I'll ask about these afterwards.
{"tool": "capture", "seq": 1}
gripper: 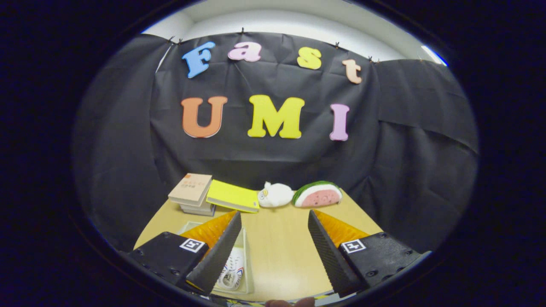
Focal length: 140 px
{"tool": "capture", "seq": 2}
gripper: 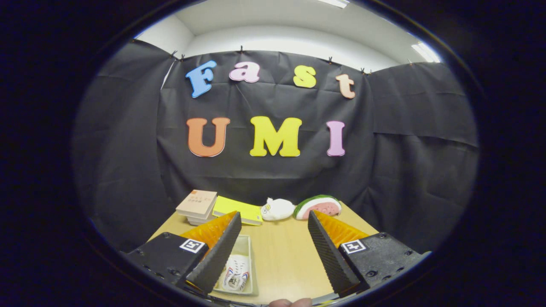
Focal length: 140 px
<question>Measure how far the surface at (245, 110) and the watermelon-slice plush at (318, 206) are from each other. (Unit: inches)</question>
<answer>32.1 in</answer>
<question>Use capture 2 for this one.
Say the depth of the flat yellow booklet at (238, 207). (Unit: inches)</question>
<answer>26.1 in</answer>
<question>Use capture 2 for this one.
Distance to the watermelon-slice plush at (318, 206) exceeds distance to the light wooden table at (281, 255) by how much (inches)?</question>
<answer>11.0 in</answer>
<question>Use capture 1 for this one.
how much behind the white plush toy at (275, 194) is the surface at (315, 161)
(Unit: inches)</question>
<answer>10.7 in</answer>
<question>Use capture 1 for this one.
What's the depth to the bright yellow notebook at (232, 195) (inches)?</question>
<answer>24.0 in</answer>
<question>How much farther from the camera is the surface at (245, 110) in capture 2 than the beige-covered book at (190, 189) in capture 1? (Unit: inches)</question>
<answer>12.6 in</answer>
